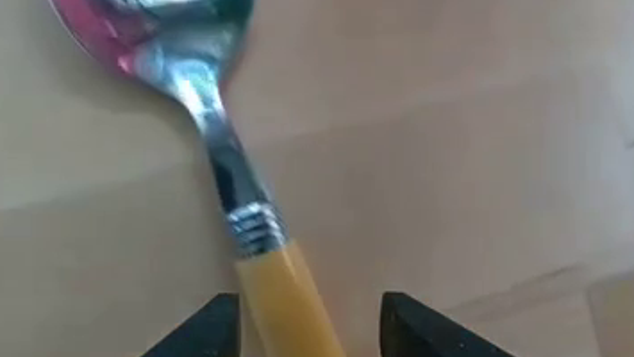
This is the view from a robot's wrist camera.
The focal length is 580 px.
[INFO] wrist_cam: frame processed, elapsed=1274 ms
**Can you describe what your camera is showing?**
A shiny metal spoon with a yellow-orange handle is on a light brown surface, with the handle between two dark gripper fingertips.

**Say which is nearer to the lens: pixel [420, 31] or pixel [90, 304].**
Going with pixel [90, 304].

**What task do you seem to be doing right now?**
Picking up or placing a utensil

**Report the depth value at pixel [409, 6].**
138 mm.

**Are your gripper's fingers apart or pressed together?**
Apart

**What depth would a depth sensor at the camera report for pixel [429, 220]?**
135 mm from the camera.

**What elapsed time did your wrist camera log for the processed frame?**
The logged elapsed time was 1274 ms.

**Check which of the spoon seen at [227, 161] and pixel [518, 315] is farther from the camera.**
Pixel [518, 315] is further.

